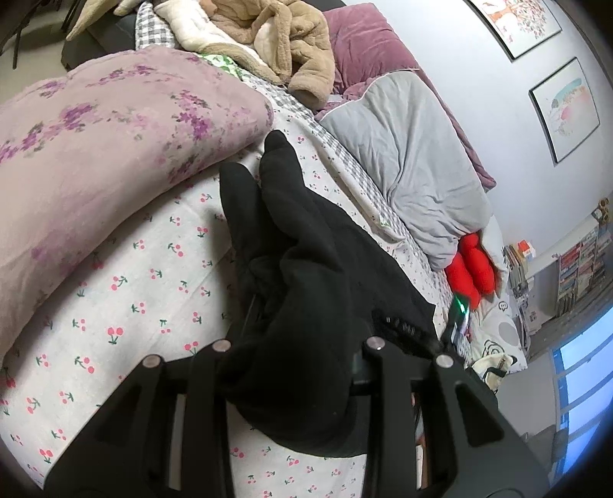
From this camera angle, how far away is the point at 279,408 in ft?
0.216

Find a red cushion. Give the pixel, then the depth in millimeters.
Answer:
(471,268), 864 millimeters

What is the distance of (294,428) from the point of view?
0.211ft

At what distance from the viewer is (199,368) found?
0.222 ft

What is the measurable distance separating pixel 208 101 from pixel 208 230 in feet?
0.516

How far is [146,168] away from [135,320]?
128 millimetres

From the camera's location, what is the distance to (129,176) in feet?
0.463

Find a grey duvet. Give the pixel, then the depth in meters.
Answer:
[414, 161], 0.692 meters

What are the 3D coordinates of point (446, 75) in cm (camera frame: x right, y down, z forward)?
(71.0, -78.5, 73.3)

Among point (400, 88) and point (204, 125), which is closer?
point (204, 125)

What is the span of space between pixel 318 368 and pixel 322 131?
23.76 inches

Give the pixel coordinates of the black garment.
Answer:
(306,268)

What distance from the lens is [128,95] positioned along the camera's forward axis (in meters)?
0.155

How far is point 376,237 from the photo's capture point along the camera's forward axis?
1.608 feet

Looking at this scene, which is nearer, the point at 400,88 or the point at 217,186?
the point at 217,186

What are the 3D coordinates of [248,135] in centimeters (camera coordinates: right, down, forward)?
(-6.6, -14.2, 29.1)

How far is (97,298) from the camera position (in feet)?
0.463

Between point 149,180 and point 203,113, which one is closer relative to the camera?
point 149,180

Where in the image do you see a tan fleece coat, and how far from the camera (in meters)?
(279,41), 0.492 meters

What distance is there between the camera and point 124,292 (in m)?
0.163

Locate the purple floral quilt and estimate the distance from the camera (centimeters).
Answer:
(107, 145), 12.4 centimeters

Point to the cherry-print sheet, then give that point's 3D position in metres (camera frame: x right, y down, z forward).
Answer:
(127, 290), at (-0.149, 0.044, 0.165)

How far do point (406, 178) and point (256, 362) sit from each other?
29.77 inches
